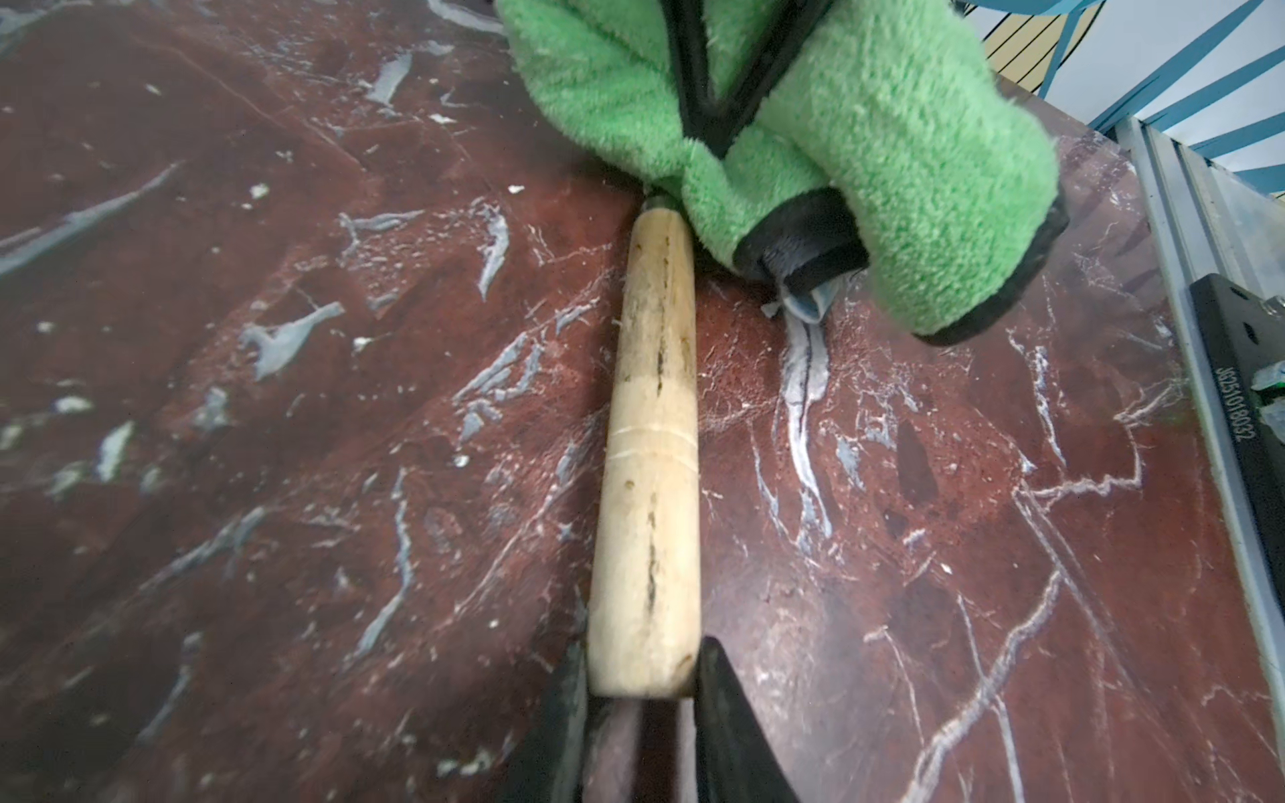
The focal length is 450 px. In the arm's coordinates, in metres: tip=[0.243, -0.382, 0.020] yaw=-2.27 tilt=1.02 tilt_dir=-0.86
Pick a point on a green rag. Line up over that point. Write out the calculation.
Green rag: at (868, 139)
Where the gripper would land: (641, 655)
Gap right in the image: about 0.040 m
Gap up in the image: about 0.097 m
Image right, in the arm's axes = (cos(yaw), sin(yaw)) = (cos(-2.27), sin(-2.27)) = (-0.644, -0.765)
Image up, in the arm's axes = (-sin(yaw), cos(yaw)) = (0.765, -0.644)
Move = gap right * image right + gap up * image up = 0.040 * (-0.644, -0.765) + 0.097 * (0.765, -0.644) = (0.048, -0.093) m
Target = tip + move = (0.243, -0.382) + (0.048, -0.093) = (0.291, -0.475) m
Distance to move = sqrt(0.048^2 + (-0.093)^2) = 0.105 m
Lined up already (within 0.02 m)? 0.105 >= 0.02, so no
